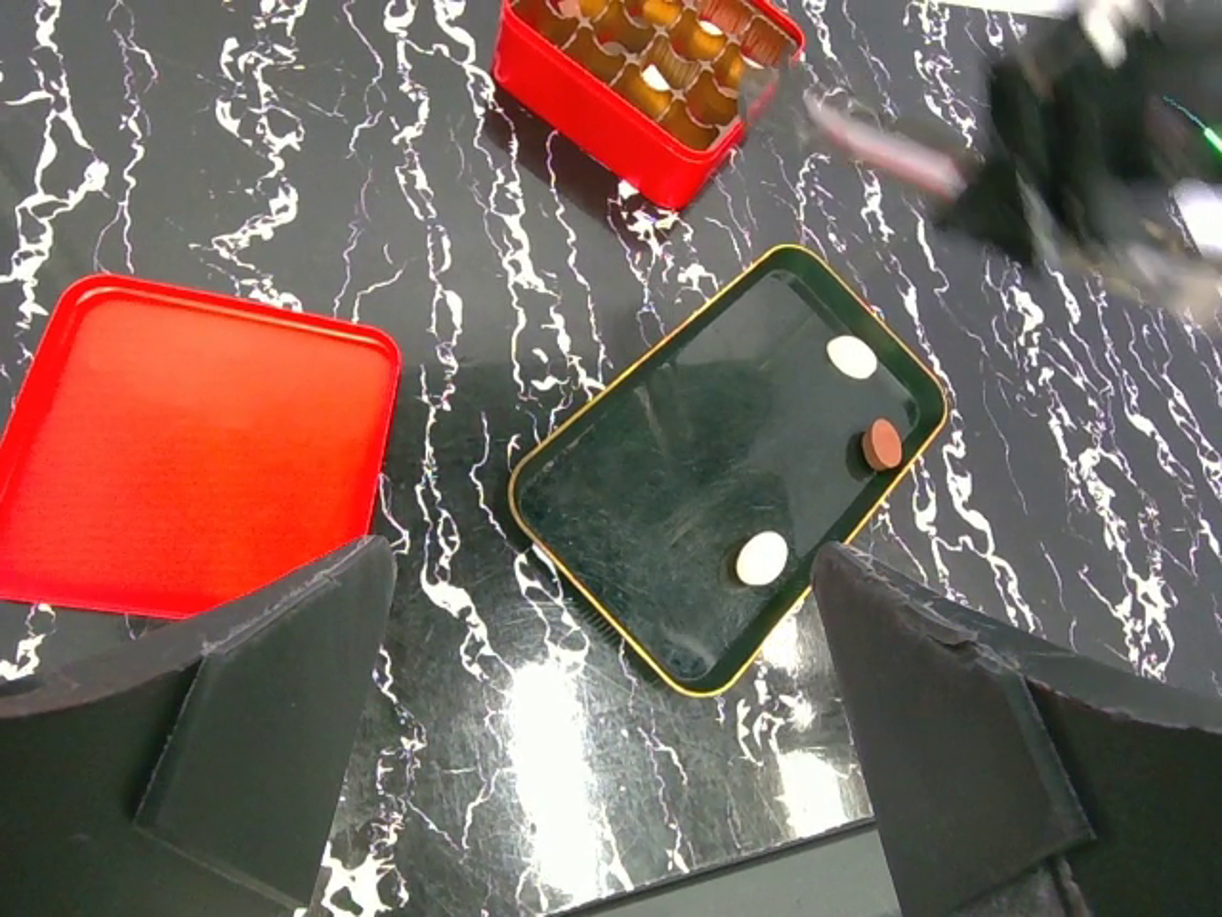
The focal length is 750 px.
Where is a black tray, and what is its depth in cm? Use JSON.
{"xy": [631, 554], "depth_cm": 46.4}
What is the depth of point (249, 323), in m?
0.444
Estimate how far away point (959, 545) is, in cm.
54.5
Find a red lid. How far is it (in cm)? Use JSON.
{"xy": [191, 449], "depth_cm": 41.2}
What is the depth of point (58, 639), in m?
0.366
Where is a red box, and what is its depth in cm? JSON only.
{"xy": [640, 67], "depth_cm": 54.7}
